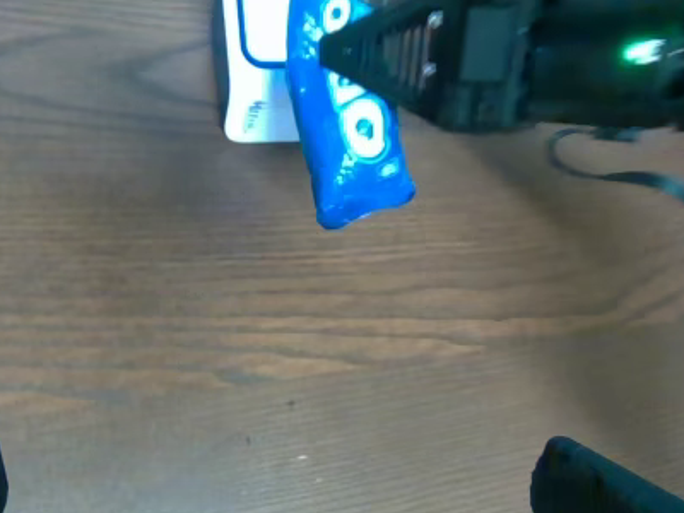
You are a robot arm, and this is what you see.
Checking pixel (281, 465) against pixel (411, 301), the one with less depth is pixel (281, 465).
In camera coordinates, pixel (247, 100) has a depth of 38 cm.
Pixel (178, 29) has a depth from the camera of 44 cm.
A straight line from pixel (281, 465) to pixel (253, 108) would be 25 cm long.
The camera depth at pixel (82, 0) is 42 cm.
The camera sees pixel (481, 390) at a depth of 43 cm.
